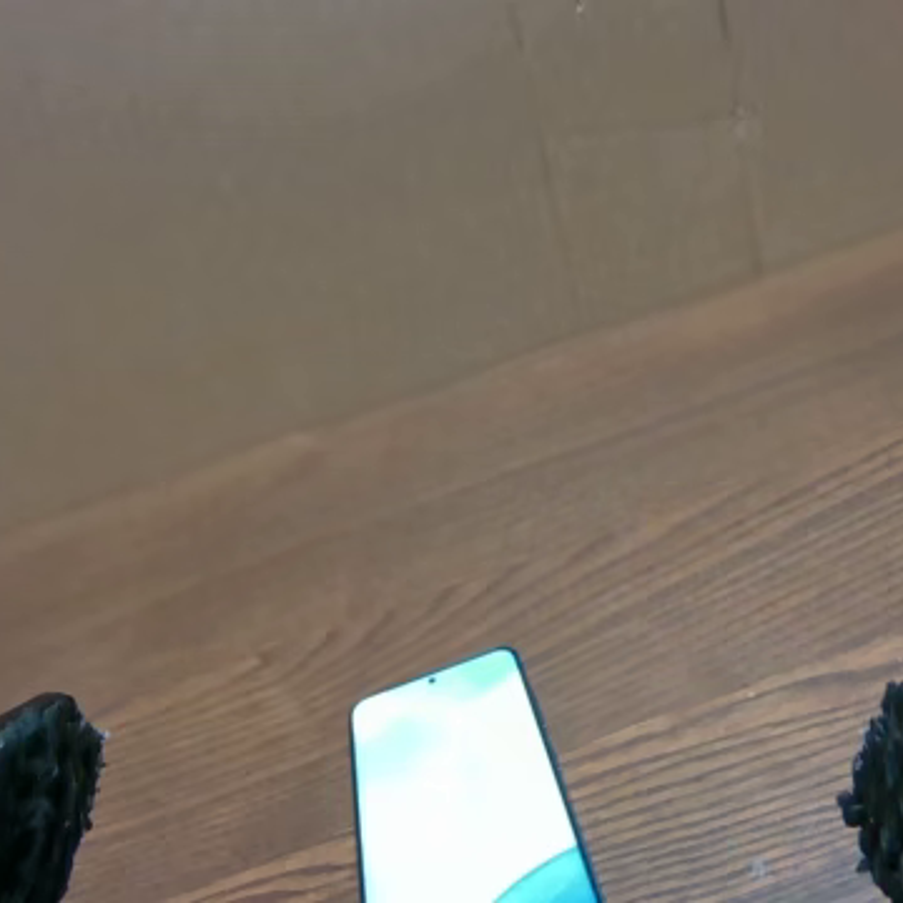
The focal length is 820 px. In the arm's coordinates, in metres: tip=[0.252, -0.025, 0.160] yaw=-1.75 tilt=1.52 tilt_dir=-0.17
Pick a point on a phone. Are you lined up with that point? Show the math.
Phone: pixel (467, 818)
Spot straight below the gripper: below the picture
Offset right in the picture ≈ -0.051 m
Offset up in the picture ≈ 0.118 m
Picture right, in the arm's axes = (cos(yaw), sin(yaw)) = (cos(-1.75), sin(-1.75)) = (-0.178, -0.984)
Picture up, in the arm's axes = (-sin(yaw), cos(yaw)) = (0.984, -0.178)
Move = offset right * picture right + offset up * picture up = -0.051 * (-0.178, -0.984) + 0.118 * (0.984, -0.178) = (0.125, 0.029) m
Target = tip + move = (0.252, -0.025) + (0.125, 0.029) = (0.377, 0.004) m
Distance to move = sqrt(0.125^2 + 0.029^2) = 0.128 m
Lined up (within 0.02 m)? 0.128 >= 0.02, so no
